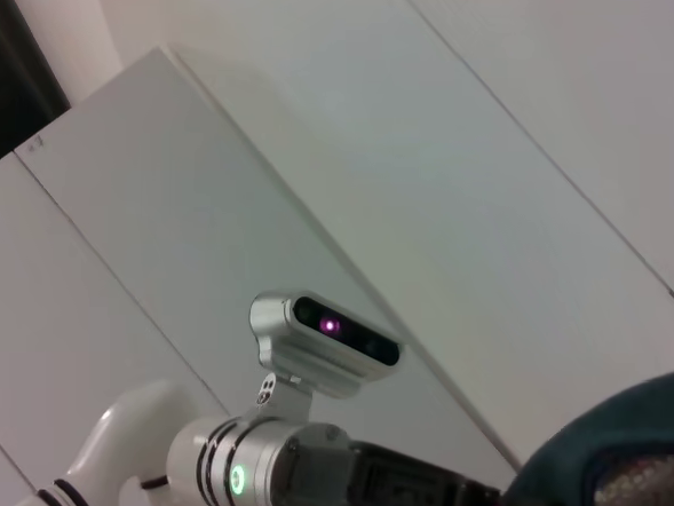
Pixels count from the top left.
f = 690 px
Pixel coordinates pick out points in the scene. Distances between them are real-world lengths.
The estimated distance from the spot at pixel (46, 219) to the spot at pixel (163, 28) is 0.45 meters.
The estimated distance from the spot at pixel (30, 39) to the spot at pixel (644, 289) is 2.90 meters.
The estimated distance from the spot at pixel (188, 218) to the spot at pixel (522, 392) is 0.76 meters.
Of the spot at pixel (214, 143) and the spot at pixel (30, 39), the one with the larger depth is the spot at pixel (30, 39).
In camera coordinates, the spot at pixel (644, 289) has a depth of 0.61 meters.
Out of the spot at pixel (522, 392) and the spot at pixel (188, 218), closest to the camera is the spot at pixel (522, 392).
